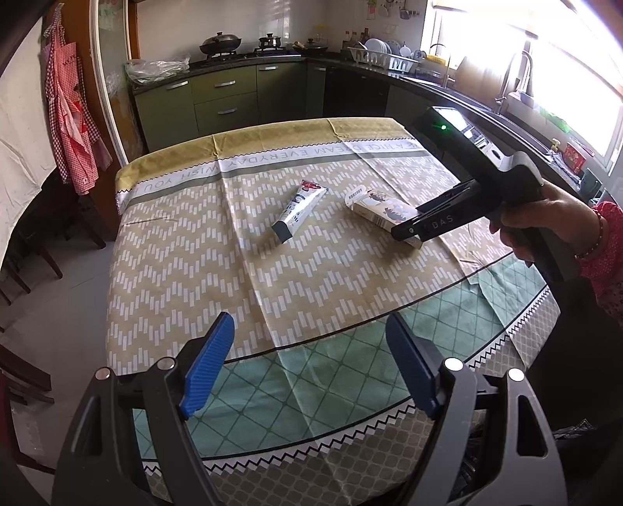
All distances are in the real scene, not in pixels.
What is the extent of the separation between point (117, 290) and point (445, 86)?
62.45 inches

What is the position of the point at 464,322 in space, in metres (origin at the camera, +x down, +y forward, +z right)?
(0.071, 0.208, 0.163)

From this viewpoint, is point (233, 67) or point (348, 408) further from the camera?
point (233, 67)

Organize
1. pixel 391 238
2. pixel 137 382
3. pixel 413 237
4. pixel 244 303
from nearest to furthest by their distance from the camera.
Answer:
1. pixel 137 382
2. pixel 244 303
3. pixel 413 237
4. pixel 391 238

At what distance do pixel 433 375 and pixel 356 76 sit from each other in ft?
4.666

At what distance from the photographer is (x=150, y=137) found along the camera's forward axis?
1.246 meters

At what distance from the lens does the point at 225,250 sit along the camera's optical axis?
0.253m

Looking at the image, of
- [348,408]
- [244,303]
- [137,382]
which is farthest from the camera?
[244,303]

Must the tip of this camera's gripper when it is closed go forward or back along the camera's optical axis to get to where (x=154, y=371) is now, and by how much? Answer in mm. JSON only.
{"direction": "back", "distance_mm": 65}

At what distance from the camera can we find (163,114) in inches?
46.21

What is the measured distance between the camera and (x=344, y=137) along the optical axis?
0.442 m

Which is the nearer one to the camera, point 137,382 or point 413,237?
point 137,382

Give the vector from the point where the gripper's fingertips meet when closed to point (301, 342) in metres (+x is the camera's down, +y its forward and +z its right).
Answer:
(0.039, 0.065, -0.007)

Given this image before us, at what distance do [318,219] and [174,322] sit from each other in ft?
0.652

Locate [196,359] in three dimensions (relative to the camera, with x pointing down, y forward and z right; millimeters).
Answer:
(39, 77, -43)

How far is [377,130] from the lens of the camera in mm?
468

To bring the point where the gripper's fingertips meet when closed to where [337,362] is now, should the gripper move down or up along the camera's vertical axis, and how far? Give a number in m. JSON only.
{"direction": "down", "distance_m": 0.054}

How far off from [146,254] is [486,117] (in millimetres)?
1055

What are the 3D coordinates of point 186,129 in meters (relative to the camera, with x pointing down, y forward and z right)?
(-0.881, 1.354, -0.861)

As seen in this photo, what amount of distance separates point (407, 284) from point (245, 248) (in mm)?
177

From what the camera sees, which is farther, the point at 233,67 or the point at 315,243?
the point at 233,67

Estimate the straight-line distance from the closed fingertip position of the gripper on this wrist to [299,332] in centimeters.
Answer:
7.8

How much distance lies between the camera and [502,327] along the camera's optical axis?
0.652 feet

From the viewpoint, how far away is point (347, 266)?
24.8 centimetres

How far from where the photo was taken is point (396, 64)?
1.031 meters

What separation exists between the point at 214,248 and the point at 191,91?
5.098 ft

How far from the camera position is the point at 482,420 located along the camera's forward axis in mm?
138
